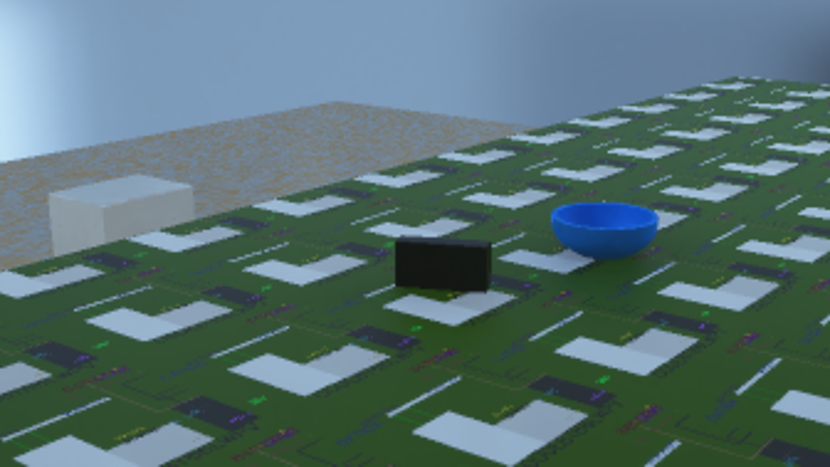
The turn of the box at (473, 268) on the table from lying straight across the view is 16°.
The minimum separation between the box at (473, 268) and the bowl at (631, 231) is 9.2 centimeters.
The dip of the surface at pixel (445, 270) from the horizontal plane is 90°.
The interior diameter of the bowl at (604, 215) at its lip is 8.3 centimeters.
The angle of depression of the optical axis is 16°.
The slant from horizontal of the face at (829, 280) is 0°.
